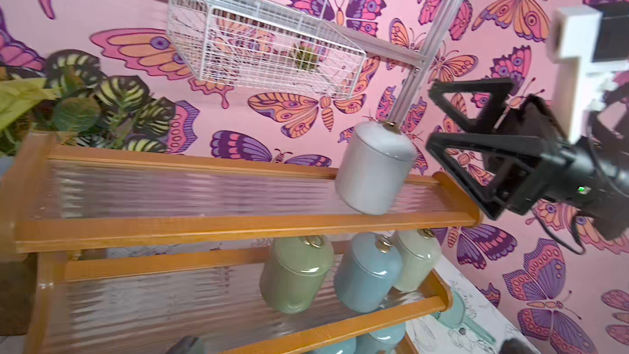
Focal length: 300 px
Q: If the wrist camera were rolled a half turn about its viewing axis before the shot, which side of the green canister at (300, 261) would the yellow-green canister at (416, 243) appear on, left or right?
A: left
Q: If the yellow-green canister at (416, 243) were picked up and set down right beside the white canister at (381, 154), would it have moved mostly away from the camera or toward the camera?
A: toward the camera
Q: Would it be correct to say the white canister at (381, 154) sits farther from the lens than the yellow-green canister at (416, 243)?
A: no
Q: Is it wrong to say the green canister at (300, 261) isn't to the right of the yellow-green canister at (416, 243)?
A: no
